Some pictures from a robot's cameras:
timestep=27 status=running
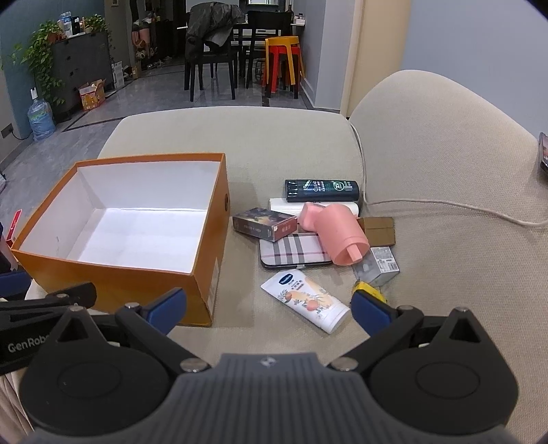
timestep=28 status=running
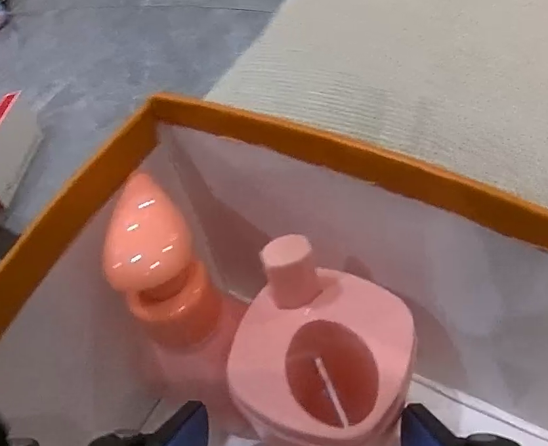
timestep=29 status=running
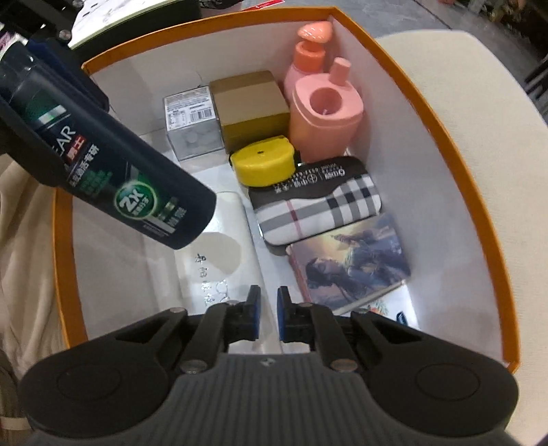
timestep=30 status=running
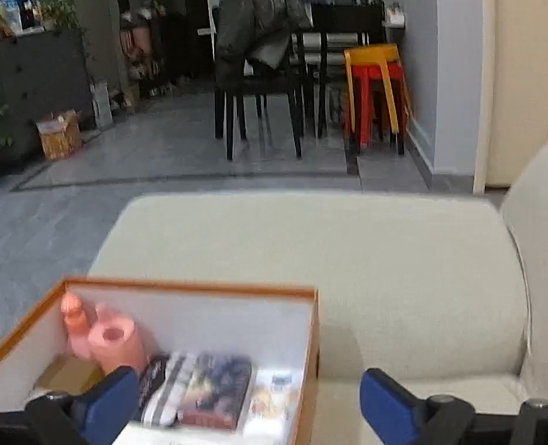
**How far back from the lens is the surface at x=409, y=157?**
About 87.1 in.

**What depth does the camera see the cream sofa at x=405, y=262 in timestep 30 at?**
19.8 in, roughly.

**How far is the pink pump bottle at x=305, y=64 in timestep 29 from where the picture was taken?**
That's 6.8 in.

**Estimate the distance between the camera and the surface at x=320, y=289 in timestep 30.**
I'd estimate 19.1 in.

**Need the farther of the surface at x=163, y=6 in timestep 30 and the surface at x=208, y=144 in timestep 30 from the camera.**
The surface at x=163, y=6 in timestep 30 is further.

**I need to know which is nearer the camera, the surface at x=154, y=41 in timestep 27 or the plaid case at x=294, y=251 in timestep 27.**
the plaid case at x=294, y=251 in timestep 27

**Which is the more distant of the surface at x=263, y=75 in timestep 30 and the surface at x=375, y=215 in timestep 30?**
The surface at x=263, y=75 in timestep 30 is deeper.

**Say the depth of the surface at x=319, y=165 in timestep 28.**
Depth: 4.8 in.

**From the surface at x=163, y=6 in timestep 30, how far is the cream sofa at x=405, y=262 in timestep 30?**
It comes to 194.4 in.

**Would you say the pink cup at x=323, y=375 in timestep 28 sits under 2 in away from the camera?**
nope

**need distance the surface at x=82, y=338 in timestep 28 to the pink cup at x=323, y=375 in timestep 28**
I'd say 2.9 in.

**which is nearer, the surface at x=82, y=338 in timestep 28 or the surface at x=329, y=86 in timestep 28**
The surface at x=82, y=338 in timestep 28 is closer to the camera.

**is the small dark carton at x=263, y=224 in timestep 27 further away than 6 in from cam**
yep

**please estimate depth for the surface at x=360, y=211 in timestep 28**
That's 4.9 in.

